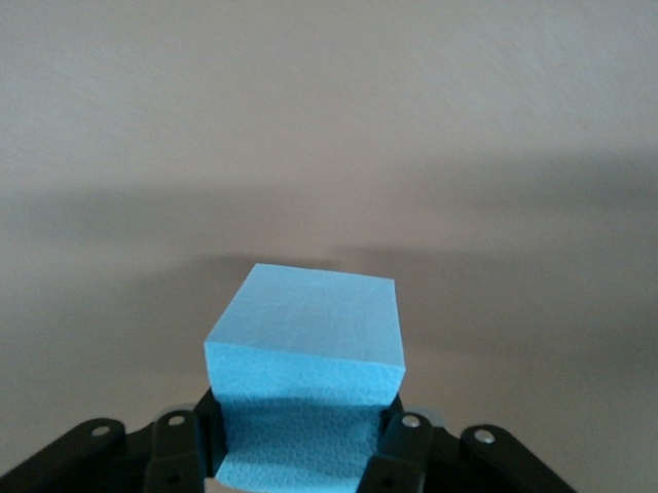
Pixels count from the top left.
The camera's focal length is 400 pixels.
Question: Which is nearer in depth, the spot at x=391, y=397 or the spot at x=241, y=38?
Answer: spot at x=391, y=397

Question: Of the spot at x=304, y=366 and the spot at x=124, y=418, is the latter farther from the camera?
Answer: Yes.

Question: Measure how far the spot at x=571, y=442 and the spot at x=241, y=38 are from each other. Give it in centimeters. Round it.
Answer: 31

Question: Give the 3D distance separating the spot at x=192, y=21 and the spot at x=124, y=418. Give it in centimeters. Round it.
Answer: 23

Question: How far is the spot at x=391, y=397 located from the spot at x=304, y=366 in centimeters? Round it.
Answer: 3

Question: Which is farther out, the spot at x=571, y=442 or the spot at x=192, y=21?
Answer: spot at x=571, y=442

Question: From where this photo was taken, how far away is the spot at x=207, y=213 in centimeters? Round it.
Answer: 22

